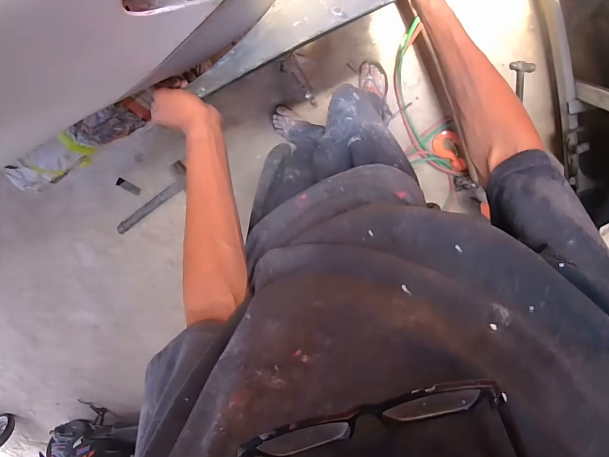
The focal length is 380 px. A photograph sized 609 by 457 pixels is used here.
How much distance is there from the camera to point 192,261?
1.420ft

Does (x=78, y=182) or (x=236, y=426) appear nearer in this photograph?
(x=236, y=426)

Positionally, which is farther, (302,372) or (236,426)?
(302,372)

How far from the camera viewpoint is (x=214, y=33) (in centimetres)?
43.2

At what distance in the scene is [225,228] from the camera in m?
0.464

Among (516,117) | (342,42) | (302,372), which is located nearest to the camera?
(302,372)

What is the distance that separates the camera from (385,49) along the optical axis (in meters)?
1.280

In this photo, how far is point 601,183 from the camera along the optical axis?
1223mm

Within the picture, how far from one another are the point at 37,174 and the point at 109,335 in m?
1.408

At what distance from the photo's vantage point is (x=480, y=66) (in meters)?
0.373

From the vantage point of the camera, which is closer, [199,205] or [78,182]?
[199,205]

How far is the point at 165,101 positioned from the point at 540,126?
159.0 cm

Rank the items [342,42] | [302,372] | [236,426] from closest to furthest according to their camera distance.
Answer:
[236,426] < [302,372] < [342,42]

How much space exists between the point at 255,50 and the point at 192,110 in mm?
122

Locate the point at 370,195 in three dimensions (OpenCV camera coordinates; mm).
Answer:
(96, -48, 547)

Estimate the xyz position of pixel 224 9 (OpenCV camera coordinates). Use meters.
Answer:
(-0.098, -0.266, 0.402)

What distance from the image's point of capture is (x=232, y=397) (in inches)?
9.78

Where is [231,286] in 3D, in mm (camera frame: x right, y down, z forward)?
(-84, 66, 429)

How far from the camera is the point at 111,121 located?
63.8 centimetres

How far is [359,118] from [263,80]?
0.676 meters

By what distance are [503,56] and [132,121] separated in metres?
1.373

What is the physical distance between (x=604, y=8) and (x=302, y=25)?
1486mm

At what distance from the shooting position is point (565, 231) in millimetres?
250
